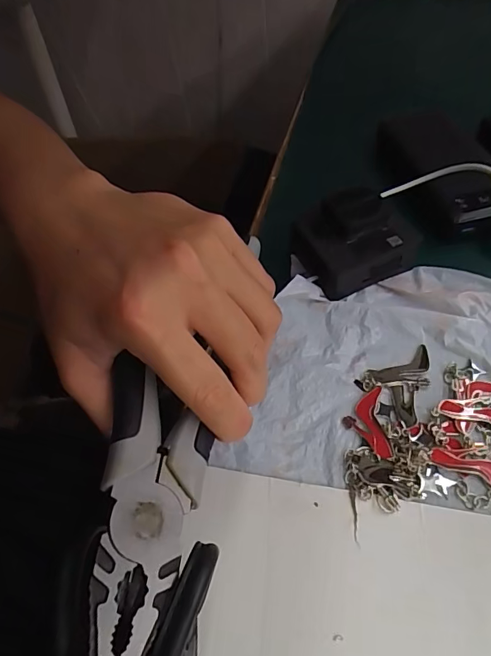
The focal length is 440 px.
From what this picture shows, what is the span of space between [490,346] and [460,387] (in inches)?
1.61

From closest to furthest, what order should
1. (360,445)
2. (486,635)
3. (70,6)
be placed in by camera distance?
(486,635)
(360,445)
(70,6)

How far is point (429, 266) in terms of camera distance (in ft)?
1.12

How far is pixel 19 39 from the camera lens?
30.14 inches

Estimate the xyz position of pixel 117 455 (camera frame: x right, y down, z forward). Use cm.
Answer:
(-4.7, 4.6, 16.1)

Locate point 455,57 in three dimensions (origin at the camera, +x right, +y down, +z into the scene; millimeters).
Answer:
(364, -468, 765)

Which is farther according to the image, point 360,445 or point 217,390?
point 360,445

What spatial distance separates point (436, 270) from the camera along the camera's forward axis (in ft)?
1.11

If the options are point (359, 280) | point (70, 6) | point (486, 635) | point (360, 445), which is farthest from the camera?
point (70, 6)

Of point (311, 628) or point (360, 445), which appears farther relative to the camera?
point (360, 445)

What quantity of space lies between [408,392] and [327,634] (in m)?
0.15

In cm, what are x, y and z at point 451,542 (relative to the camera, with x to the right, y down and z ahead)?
(11.0, 11.4, 23.5)

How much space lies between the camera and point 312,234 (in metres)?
0.34

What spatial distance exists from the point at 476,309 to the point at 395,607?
0.645 ft

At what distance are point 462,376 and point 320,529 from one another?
0.14 m

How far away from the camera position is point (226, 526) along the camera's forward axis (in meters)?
0.24

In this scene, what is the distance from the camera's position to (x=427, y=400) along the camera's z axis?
28.4 centimetres

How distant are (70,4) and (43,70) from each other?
143 mm

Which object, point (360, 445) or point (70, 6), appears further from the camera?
point (70, 6)

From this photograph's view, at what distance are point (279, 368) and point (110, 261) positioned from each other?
16.2cm

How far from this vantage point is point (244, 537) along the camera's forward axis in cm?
24.0

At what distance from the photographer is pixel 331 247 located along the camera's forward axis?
322 millimetres

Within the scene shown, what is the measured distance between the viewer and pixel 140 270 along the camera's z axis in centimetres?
15.8
